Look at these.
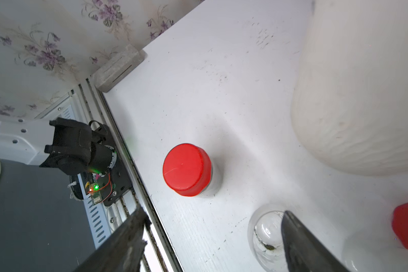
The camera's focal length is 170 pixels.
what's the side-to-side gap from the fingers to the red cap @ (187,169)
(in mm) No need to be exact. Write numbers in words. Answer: Left thirty-five millimetres.
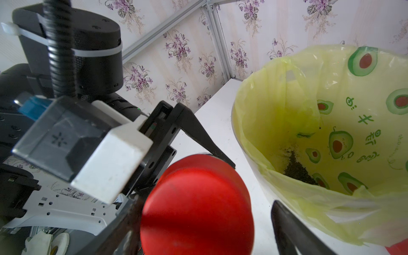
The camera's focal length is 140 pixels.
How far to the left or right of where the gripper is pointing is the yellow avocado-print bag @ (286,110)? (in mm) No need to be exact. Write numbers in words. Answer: Right two hundred millimetres.
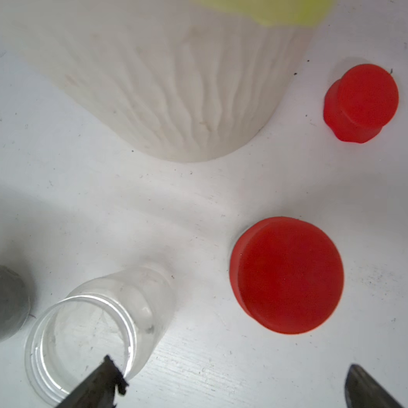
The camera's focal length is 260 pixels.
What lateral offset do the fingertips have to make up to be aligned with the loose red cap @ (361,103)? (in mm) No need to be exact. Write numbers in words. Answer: Right one hundred thirty-two millimetres.
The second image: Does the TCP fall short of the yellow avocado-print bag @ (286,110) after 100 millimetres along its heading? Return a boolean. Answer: True
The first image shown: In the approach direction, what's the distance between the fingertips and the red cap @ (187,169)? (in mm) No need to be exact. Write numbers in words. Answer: One hundred twenty-six millimetres.
